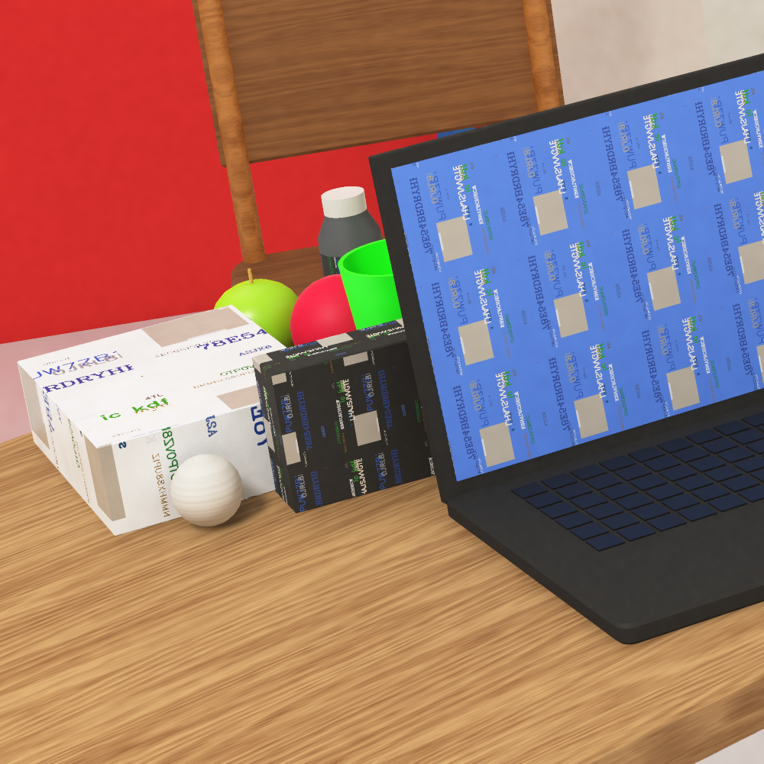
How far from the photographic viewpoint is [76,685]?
4.877ft

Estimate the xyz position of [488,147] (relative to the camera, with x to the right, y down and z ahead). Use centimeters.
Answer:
(6.1, -13.3, 160.0)

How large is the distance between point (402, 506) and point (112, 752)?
12.04 inches

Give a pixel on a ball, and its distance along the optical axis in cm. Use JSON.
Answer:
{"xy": [206, 490], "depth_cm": 164.1}

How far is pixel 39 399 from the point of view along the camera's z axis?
1.788 metres

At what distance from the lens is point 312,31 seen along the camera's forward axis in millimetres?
3338

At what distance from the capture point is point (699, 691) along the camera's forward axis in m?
1.372

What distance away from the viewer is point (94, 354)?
1.816 meters

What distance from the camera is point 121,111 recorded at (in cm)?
465.2

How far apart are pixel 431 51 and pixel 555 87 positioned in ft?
0.508

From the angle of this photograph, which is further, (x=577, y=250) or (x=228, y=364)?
(x=228, y=364)

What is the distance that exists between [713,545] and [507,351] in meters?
0.190

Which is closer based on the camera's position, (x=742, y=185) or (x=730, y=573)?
(x=730, y=573)

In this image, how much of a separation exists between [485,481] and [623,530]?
11.7cm

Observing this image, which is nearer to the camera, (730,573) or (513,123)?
(730,573)

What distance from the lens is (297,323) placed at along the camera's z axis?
1.851 m

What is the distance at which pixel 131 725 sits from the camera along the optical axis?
1.432 meters

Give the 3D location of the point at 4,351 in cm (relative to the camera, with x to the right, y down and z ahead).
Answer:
(-63.6, -5.2, 473.6)
